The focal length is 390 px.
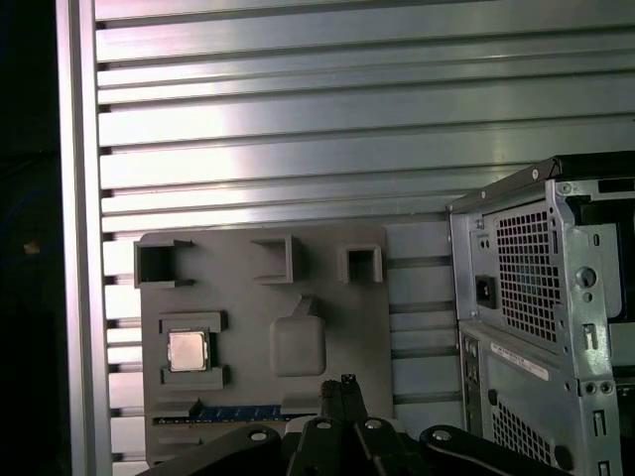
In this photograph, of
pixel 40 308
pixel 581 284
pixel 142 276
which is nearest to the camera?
pixel 581 284

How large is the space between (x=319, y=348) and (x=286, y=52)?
0.281 metres

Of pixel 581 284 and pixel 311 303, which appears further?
pixel 311 303

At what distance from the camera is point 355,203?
1.159ft

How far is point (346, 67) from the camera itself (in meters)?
0.358

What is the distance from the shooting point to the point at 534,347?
0.227 meters

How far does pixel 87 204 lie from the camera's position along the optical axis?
0.360 m

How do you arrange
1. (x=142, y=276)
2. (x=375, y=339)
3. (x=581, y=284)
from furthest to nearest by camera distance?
1. (x=375, y=339)
2. (x=142, y=276)
3. (x=581, y=284)

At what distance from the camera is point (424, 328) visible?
34.9cm

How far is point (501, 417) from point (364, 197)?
0.200 metres

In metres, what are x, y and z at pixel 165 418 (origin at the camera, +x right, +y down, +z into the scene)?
(-0.126, 0.146, 0.321)

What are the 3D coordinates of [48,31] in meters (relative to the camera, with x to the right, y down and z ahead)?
(-0.880, -0.691, 1.267)

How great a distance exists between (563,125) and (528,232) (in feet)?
0.581

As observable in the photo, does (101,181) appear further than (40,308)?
No

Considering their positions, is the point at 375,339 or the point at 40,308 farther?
the point at 40,308

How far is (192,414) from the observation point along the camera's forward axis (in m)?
0.327

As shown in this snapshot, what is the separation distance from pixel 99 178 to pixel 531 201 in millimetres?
356

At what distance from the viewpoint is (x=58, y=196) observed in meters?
1.241

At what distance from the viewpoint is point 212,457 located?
9.3cm

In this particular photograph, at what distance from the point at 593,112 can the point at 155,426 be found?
0.483 metres

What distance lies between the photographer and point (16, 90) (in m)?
1.261

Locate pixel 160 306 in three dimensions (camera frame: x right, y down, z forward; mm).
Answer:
(-140, 57, 348)

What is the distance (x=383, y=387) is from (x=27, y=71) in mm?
1524
